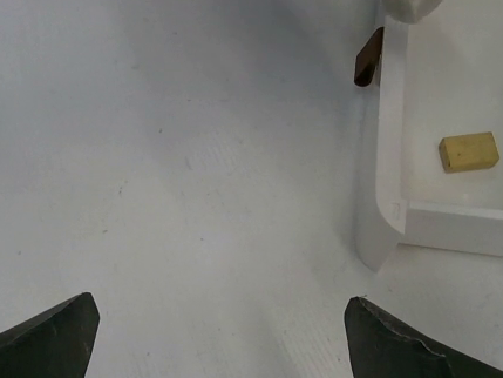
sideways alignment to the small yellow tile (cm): 15.7 right
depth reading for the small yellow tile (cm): 30.7
